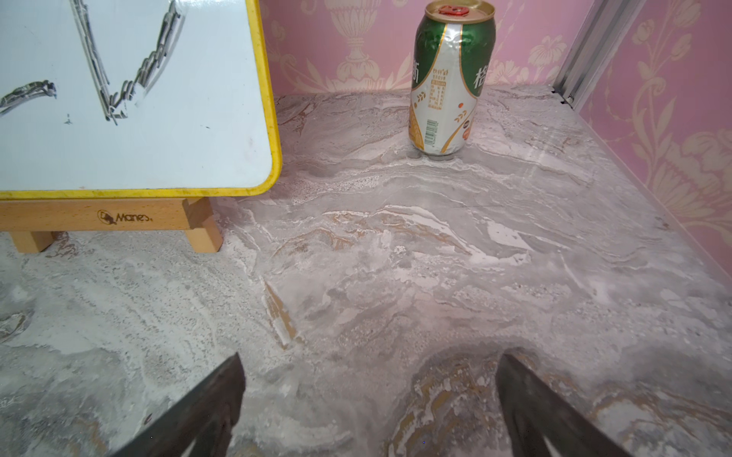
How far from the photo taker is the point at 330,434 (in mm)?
141

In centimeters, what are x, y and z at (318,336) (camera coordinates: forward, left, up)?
(17.3, 3.2, -7.0)

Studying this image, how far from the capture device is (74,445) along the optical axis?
14.3 cm

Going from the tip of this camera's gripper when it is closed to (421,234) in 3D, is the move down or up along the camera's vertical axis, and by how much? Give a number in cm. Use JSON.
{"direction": "up", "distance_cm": 4.2}

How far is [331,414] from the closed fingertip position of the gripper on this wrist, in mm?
75

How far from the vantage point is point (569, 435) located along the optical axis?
0.204 feet

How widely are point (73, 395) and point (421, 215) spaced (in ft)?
0.86

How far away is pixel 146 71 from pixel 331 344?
0.20 meters

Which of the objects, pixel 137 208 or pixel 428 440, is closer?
pixel 428 440

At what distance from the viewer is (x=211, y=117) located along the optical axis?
0.16 m

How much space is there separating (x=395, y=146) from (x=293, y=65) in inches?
8.24

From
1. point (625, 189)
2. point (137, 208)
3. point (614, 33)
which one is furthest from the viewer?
point (614, 33)

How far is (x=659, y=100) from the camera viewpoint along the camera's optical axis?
0.29 meters

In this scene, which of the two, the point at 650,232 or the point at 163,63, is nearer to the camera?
the point at 163,63

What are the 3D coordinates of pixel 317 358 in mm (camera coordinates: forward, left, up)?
(165, 31, -81)

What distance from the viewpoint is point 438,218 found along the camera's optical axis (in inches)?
9.01

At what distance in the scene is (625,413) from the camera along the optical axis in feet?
0.47

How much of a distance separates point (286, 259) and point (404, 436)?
137 millimetres

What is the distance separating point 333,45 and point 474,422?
0.41 m

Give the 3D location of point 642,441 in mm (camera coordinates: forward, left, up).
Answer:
(134, -145, -107)

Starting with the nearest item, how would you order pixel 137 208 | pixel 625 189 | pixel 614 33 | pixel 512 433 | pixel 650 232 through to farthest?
pixel 512 433 → pixel 137 208 → pixel 650 232 → pixel 625 189 → pixel 614 33

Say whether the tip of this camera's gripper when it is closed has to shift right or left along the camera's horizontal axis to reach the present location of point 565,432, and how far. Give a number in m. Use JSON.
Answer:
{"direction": "right", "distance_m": 0.048}

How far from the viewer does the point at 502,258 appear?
202mm

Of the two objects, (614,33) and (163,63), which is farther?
(614,33)

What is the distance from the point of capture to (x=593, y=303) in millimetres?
178

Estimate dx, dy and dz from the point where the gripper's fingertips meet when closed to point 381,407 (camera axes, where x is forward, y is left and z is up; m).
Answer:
(0.053, -0.009, -0.048)

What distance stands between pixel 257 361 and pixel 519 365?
150 millimetres
